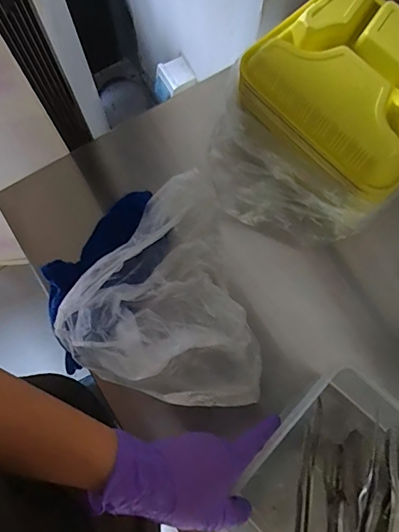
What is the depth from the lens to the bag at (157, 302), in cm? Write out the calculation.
Edge pixels: (192, 169), (190, 406)
Real span across the line of sight ≈ 26.2 cm
Span in pixels = √((192 - 190)² + (406 - 169)²) = 237 px
Focal length ≈ 420 px
Depth = focal length · real span / span in pixels = 420 · 26.2 / 237 = 46.4 cm
